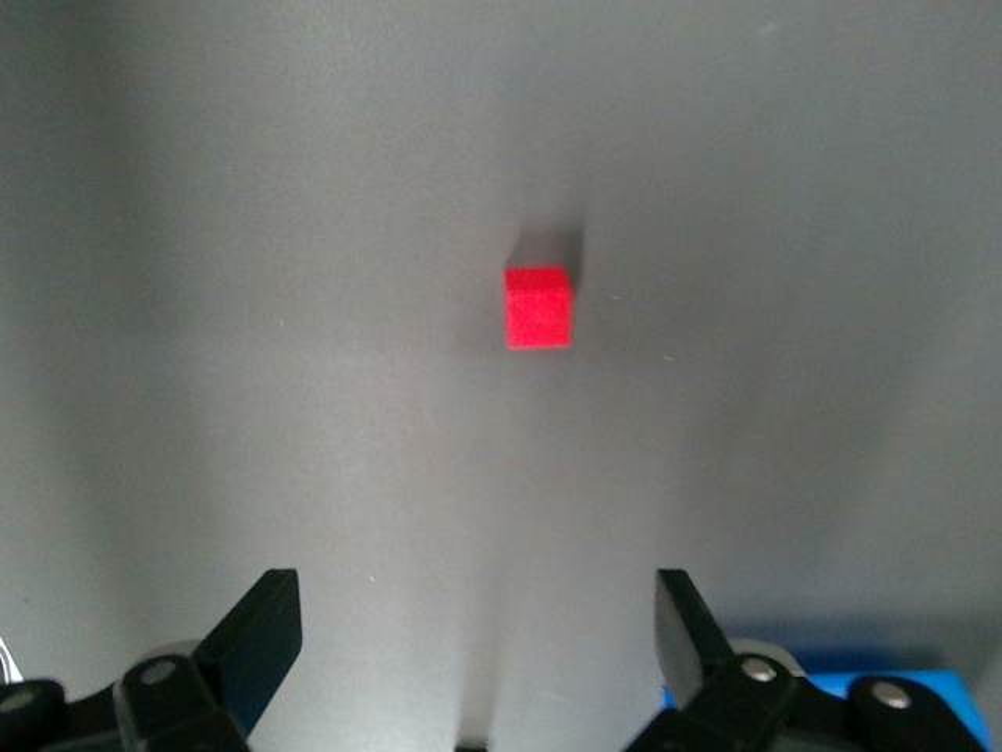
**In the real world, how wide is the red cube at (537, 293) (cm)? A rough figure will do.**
approx. 4 centimetres

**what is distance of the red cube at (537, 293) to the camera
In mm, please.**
approx. 322 millimetres

